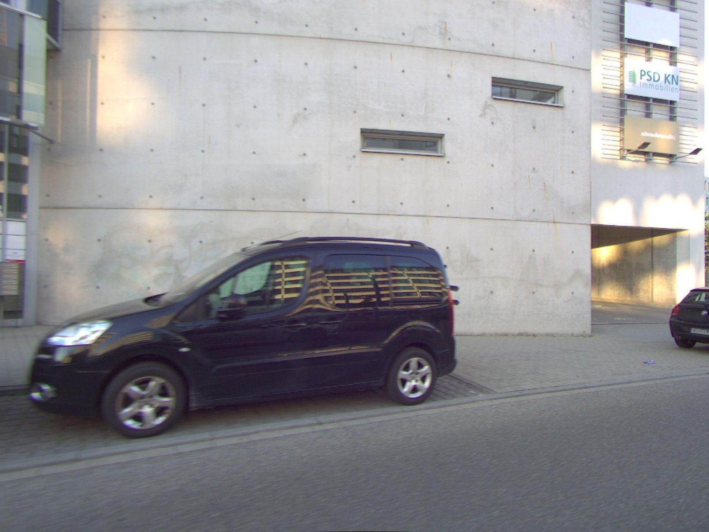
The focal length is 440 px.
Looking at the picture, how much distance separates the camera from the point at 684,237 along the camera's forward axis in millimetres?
19975

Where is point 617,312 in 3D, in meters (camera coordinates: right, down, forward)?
(10.46, 1.77, 17.00)

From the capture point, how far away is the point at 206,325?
13.3 feet

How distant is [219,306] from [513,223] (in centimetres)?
888

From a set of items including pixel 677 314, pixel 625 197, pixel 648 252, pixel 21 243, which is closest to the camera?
pixel 677 314

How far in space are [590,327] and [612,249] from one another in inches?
464

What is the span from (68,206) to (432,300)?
9331 millimetres

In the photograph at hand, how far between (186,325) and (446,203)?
25.9 ft

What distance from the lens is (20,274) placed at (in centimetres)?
1020

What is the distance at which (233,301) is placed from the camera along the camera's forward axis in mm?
4113

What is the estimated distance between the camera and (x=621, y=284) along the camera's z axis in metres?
22.1

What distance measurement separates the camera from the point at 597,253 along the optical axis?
75.2 ft

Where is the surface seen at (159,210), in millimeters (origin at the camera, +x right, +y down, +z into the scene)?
(-4476, -1221, 10179)

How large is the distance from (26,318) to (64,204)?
263 cm

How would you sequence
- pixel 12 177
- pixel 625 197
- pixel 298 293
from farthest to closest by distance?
1. pixel 625 197
2. pixel 12 177
3. pixel 298 293

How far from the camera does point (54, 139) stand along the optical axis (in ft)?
33.8

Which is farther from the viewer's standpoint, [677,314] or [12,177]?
[12,177]

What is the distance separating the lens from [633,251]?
2170 cm

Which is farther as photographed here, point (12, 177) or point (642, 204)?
point (642, 204)

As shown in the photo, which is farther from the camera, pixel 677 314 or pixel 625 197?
pixel 625 197

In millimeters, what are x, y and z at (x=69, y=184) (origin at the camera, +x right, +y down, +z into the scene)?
(-6556, -1800, 10258)

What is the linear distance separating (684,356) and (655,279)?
14833 millimetres

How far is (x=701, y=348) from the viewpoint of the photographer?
965 centimetres
